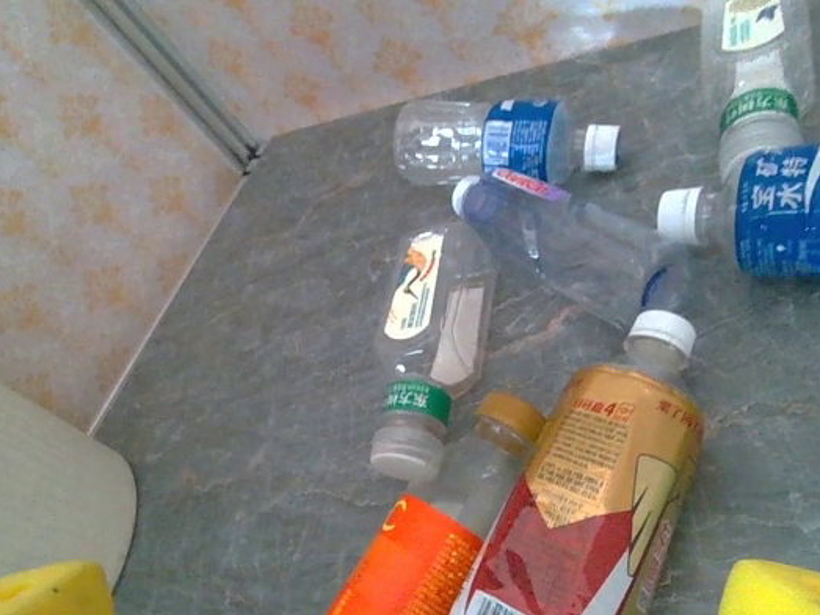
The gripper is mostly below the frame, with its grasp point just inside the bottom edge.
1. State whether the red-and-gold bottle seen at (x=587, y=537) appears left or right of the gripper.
It's right for the red-and-gold bottle seen at (x=587, y=537).
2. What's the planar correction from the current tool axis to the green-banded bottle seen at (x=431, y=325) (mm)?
To center the green-banded bottle seen at (x=431, y=325) on the tool axis, the gripper moves 10 mm right and 67 mm down.
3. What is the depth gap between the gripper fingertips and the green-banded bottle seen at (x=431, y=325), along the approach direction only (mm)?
I'd say 263 mm.
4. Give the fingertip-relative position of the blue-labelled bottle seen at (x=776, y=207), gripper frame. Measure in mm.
It's 168 mm right, 12 mm up and 215 mm forward.
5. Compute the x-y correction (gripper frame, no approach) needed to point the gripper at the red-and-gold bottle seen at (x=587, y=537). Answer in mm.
The in-plane displacement from the gripper axis to the red-and-gold bottle seen at (x=587, y=537) amounts to 68 mm right and 98 mm down.
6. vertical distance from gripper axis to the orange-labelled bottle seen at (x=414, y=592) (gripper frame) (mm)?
It's 143 mm down.
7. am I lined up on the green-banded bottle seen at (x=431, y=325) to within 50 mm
no
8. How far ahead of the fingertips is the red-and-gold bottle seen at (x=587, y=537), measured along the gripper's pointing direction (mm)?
Around 119 mm forward.
